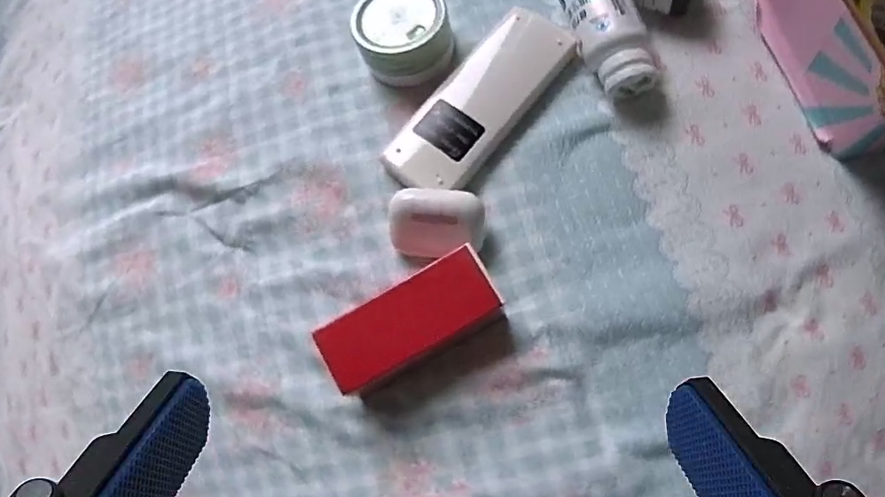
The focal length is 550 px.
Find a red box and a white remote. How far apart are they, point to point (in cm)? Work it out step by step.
Red box: at (442, 303), depth ~ 29.9 cm
White remote: at (520, 56), depth ~ 36.2 cm
Difference in the image plane ~ 16.8 cm
Depth difference = 36.2 - 29.9 = 6.3 cm
Distance = sqrt(difference in the image plane**2 + depth difference**2) = sqrt(16.8**2 + 6.3**2) = 17.9 cm
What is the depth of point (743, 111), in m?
0.34
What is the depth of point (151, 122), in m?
0.42
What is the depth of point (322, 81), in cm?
40.0
